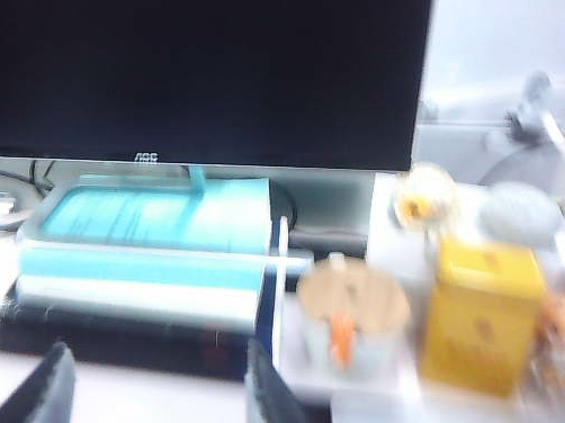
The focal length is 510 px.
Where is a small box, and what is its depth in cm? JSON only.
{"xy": [490, 290], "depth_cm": 44.3}
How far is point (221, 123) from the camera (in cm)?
50.8
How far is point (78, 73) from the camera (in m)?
0.503
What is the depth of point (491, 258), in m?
0.468
